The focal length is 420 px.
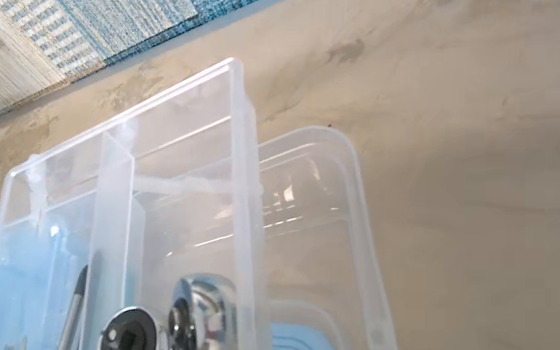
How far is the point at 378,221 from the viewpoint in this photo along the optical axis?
9.65 inches

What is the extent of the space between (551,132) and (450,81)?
54mm

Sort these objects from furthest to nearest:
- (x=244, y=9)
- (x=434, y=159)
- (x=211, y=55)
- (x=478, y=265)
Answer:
(x=244, y=9), (x=211, y=55), (x=434, y=159), (x=478, y=265)

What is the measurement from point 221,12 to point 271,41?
106 mm

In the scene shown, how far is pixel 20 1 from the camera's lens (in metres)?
0.420

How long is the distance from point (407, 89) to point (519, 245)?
4.00 inches

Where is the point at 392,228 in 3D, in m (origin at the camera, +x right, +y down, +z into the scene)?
(0.054, 0.027, 0.240)

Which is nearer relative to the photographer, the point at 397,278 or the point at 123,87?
the point at 397,278

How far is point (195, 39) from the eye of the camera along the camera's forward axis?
0.397 m

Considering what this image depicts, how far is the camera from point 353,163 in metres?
0.267

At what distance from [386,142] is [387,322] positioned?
0.096 meters

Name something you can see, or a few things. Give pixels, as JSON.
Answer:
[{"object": "clear tray", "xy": [249, 180]}]

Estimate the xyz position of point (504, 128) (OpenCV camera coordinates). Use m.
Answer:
(0.101, -0.018, 0.246)

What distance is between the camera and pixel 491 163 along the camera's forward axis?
239 mm

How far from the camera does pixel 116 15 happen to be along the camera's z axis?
0.432 metres

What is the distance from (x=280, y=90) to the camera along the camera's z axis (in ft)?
1.052

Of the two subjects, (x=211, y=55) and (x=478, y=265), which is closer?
(x=478, y=265)

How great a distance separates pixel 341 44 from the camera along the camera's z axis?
0.318 metres
